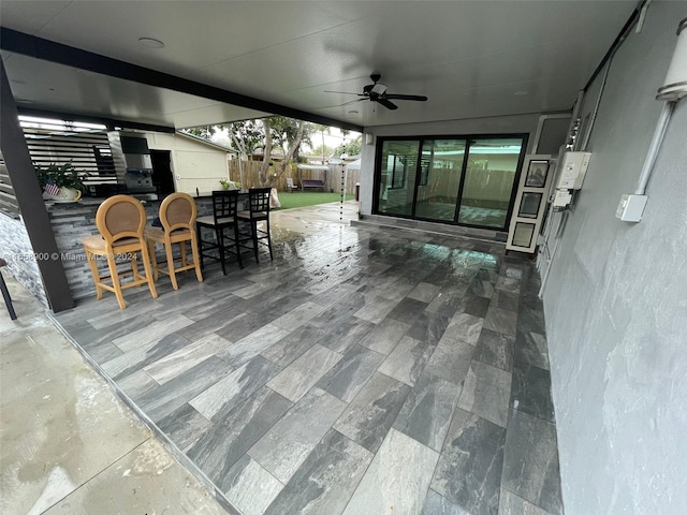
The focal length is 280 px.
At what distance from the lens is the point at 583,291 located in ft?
5.71

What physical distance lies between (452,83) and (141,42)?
3422mm

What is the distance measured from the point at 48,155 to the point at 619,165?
8.59 m

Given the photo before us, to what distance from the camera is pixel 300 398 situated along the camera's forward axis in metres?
1.81

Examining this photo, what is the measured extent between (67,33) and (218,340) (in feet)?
9.75

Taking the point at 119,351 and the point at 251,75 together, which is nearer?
the point at 119,351

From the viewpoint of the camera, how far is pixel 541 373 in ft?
6.84

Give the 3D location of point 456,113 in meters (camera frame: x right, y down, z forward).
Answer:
(2.15, -2.74, 5.27)

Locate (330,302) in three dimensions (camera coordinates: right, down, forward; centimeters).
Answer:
(-15, 50, 312)

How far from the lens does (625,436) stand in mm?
906

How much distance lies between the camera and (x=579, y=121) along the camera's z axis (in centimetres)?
358

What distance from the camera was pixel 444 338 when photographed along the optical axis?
250 cm

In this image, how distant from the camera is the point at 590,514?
3.32 feet

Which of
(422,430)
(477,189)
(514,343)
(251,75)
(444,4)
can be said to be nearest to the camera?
(422,430)

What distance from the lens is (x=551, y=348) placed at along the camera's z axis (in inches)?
88.5

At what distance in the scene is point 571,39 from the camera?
7.61 ft

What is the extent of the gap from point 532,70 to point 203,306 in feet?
14.4

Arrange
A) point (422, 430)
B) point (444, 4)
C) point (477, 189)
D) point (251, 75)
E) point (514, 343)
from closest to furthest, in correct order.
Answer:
point (422, 430), point (444, 4), point (514, 343), point (251, 75), point (477, 189)

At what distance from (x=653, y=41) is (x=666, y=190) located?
1.22 meters

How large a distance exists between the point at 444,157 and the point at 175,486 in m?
6.96

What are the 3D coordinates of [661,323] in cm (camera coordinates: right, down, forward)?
(98, 20, 85)

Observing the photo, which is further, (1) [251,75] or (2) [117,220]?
(1) [251,75]

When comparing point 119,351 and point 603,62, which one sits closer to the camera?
point 119,351
